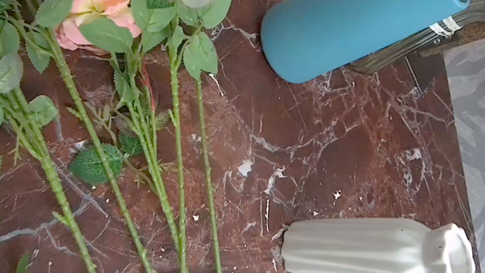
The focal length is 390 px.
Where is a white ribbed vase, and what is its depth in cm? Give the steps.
Position in the image: (367, 252)
Endpoints: (282, 247), (474, 261)
Apparent size = √((474 - 282)² + (261 - 247)²) = 193 px
True size ≈ 18.0 cm
Distance from the camera = focal length · true size / apparent size = 390 · 18.0 / 193 = 36.4 cm
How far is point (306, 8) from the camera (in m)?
0.424
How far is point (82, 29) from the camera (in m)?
0.302
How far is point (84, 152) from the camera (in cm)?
31.3
